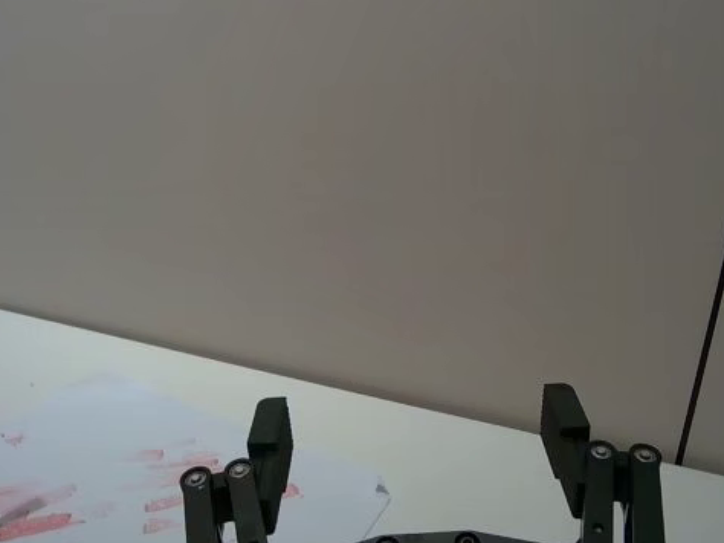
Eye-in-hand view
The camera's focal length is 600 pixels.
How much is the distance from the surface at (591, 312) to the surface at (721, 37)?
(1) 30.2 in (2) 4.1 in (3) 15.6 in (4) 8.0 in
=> 4
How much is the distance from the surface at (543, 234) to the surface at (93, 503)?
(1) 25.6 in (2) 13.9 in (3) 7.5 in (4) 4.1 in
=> 2
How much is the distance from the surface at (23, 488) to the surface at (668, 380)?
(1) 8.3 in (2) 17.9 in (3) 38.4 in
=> 2
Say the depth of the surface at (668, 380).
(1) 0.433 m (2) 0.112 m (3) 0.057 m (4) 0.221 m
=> 1
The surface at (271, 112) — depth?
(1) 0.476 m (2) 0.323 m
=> 1
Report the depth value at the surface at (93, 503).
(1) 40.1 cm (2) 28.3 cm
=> 1
